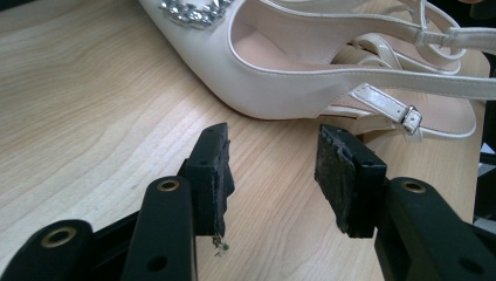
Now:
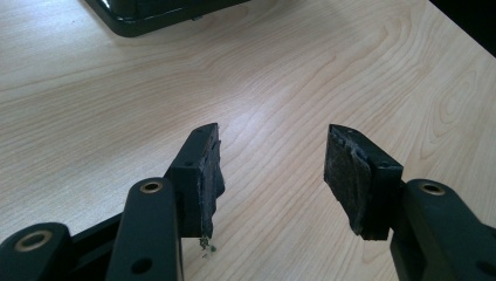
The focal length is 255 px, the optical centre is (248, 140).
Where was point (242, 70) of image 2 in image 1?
[129, 58]
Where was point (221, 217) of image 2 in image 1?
hidden
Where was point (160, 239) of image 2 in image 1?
on the gripper
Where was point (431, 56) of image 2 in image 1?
hidden
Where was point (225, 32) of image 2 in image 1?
[107, 10]
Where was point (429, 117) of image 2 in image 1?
hidden
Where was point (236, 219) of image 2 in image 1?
hidden
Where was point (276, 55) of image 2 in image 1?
hidden
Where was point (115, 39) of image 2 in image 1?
out of view
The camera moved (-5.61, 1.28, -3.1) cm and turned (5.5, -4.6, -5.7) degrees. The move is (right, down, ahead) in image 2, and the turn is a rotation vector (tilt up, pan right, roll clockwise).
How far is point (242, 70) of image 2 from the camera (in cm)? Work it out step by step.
Match in image 1: (129, 58)
Lens distortion: small
Without the rotation = (129, 58) rotated by (-5.5, 4.6, 5.7) degrees = (163, 77)
Disparity in x = 163 - 242 = -79 px
Pixels from centre = 163 - 248 = -85 px
Depth = (focal length · move right - pixels from centre · move ahead) / disparity = (255 · (-5.61) - (-85) · (-3.1)) / (-79) = (-1430.55 - 263.5) / (-79) = -1694.05 / (-79) = 21.4 cm
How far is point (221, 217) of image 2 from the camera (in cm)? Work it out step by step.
Match in image 1: hidden, so can't triangulate
Depth by eye ≈ 14.9 cm
